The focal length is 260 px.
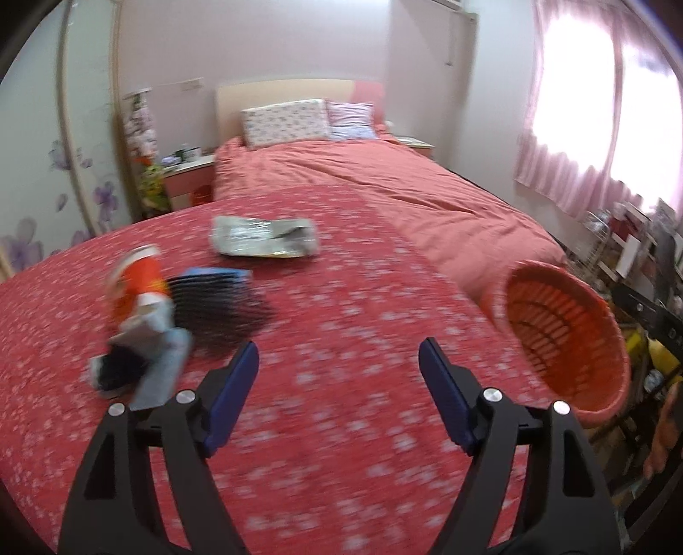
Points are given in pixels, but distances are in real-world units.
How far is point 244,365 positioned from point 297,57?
7.607 ft

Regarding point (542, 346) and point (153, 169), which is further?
point (153, 169)

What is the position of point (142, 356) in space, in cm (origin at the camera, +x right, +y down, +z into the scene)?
(-14.7, 5.7, 14.8)

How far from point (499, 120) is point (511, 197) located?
0.804 m

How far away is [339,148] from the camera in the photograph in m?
1.639

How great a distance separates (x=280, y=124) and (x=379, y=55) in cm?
118.2

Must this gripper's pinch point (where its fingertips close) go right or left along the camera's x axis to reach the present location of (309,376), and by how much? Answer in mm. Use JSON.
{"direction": "left", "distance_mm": 23}

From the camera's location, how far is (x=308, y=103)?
1.682 metres

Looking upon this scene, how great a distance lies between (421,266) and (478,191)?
1218 millimetres

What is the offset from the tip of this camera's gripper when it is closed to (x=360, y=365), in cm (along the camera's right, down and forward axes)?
(1.5, 3.1, 6.5)

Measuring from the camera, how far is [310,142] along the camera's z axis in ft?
5.632

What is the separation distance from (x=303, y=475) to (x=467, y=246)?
0.815 meters

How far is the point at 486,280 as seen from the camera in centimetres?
69.2

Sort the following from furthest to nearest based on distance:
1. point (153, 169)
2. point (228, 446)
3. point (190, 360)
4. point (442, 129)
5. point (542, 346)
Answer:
point (442, 129) > point (153, 169) > point (542, 346) > point (190, 360) > point (228, 446)

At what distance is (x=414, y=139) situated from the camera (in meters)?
2.333

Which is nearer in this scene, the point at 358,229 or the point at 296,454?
the point at 296,454

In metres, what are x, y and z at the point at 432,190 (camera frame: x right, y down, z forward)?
(0.439, -0.428, 1.165)

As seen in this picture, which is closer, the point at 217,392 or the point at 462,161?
the point at 217,392

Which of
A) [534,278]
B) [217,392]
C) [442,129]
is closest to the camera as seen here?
[217,392]

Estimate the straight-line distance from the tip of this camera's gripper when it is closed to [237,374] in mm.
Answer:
57

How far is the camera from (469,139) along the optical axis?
2.361m

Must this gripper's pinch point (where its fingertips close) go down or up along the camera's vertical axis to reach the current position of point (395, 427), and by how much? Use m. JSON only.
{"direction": "down", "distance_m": 0.066}

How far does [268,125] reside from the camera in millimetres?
1606

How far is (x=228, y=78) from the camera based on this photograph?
4.708 feet

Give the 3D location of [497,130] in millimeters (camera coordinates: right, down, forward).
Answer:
(1583, -1497, 2002)

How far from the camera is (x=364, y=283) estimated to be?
0.267 m

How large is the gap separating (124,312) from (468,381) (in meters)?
0.254
